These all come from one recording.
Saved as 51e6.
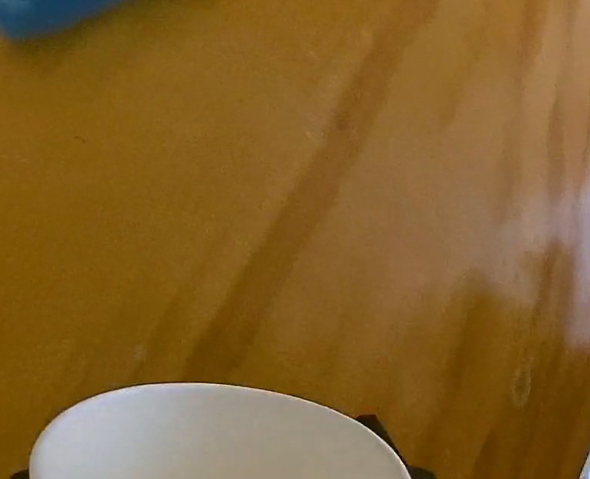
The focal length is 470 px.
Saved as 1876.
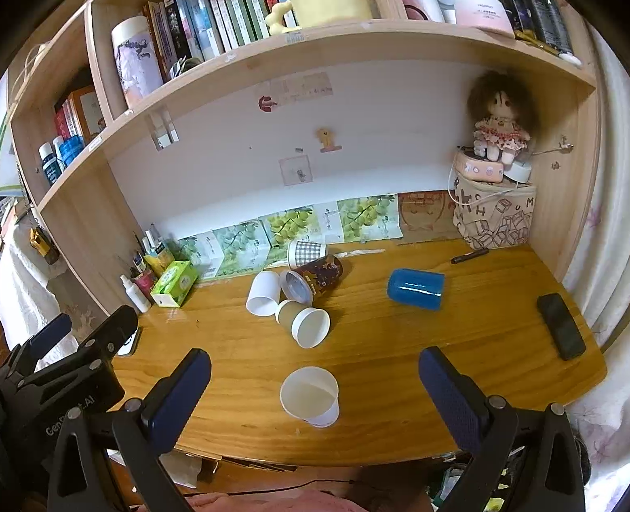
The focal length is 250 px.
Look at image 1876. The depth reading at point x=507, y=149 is 38.7 centimeters.
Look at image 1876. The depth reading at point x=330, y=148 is 54.9 centimeters.
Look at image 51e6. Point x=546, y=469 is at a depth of 16.6 centimeters.
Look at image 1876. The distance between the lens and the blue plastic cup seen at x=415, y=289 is 41.9 centimeters.
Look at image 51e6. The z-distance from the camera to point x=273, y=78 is 18.4 centimeters.
